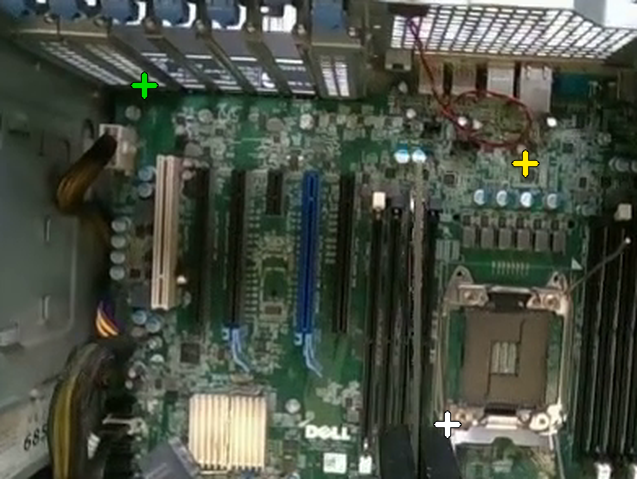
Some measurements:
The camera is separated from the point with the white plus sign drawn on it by 364 millimeters.
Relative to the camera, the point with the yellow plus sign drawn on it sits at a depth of 362 millimeters.
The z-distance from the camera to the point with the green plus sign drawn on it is 370 millimeters.
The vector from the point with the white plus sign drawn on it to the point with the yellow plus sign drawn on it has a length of 157 millimeters.
